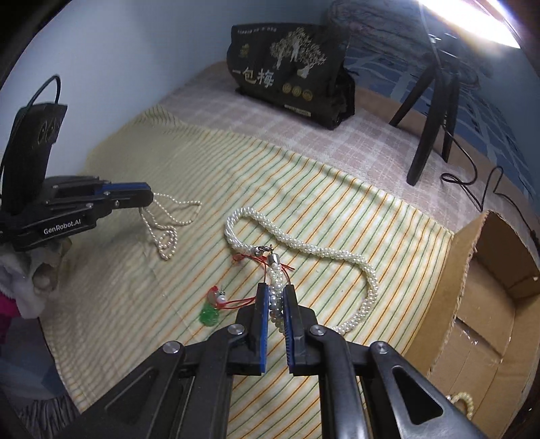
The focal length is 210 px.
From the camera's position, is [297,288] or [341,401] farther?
[297,288]

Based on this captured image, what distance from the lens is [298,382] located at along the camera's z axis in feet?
0.43

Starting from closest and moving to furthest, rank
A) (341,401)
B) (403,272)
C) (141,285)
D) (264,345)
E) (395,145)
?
(341,401)
(264,345)
(403,272)
(141,285)
(395,145)

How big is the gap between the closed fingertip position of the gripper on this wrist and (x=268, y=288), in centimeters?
1.4

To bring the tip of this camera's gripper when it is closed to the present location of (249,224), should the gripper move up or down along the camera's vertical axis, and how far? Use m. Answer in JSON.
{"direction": "up", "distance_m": 0.046}

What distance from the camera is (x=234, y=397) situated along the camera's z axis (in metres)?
0.13

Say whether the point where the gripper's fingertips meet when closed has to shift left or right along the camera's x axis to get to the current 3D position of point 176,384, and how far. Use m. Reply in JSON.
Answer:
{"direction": "left", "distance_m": 0.033}

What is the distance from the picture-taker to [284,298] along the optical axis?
10.7 cm

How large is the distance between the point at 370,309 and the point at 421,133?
0.993 ft

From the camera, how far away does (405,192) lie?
202mm

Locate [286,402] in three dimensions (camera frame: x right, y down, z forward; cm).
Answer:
(1.1, 13.2, 12.4)

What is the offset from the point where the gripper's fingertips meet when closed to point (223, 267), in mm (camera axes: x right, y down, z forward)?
(-45, -7, 52)

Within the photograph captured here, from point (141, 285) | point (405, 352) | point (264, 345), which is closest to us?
point (264, 345)

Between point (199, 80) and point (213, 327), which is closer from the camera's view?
point (213, 327)

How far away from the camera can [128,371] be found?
0.461 feet

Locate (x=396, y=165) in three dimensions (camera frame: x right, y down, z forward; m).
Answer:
(0.159, -0.089, 0.221)

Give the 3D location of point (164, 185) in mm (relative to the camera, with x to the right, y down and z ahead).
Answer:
(-138, -64, 236)

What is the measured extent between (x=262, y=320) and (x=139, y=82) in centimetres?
54.0

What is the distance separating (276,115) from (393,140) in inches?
7.02

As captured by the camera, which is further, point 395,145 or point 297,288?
point 395,145

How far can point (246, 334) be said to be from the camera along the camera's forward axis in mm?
76

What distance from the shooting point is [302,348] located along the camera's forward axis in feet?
0.23

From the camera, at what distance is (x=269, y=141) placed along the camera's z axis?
0.821 ft

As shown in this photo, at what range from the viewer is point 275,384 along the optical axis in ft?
0.43

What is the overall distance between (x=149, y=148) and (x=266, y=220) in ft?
0.82

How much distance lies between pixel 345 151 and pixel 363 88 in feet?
0.80

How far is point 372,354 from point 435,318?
9.9 centimetres
